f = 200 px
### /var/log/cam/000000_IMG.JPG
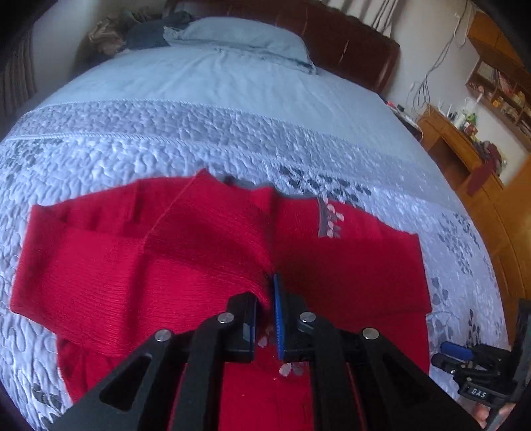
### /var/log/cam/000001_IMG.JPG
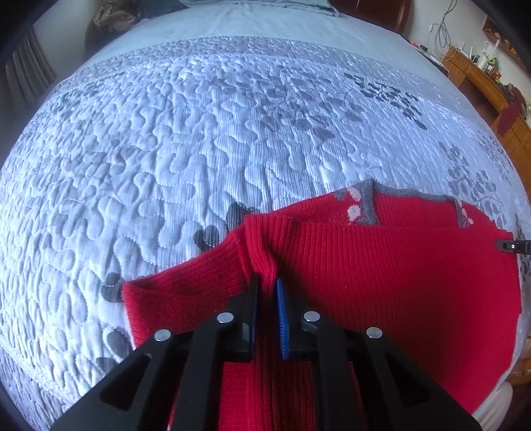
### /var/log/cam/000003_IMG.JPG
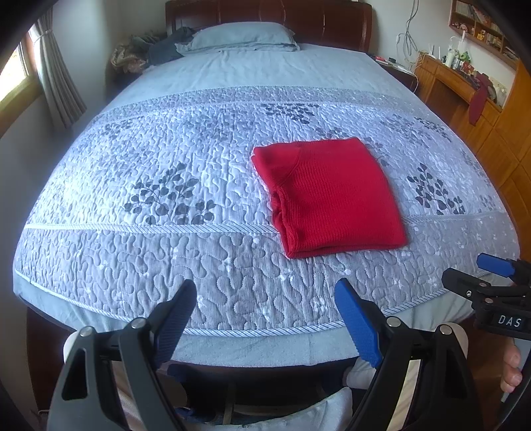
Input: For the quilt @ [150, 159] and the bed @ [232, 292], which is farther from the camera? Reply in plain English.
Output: The quilt is further.
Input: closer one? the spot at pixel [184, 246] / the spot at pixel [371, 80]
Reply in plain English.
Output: Going with the spot at pixel [184, 246].
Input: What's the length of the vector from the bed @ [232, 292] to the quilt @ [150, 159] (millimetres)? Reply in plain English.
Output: About 395 mm apart.
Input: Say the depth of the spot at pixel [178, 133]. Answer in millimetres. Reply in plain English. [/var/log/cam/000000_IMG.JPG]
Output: Close to 305 mm.
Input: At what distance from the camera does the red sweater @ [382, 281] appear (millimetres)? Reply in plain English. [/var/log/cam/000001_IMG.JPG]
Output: The depth is 120 mm.
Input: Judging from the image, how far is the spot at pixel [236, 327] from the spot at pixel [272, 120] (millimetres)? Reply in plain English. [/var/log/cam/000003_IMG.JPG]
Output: The distance is about 527 mm.
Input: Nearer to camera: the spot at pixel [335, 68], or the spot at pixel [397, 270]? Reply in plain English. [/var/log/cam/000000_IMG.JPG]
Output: That would be the spot at pixel [397, 270].
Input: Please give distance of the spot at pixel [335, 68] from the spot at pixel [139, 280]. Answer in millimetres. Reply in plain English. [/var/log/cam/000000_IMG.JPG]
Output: Around 1664 mm, point to point.
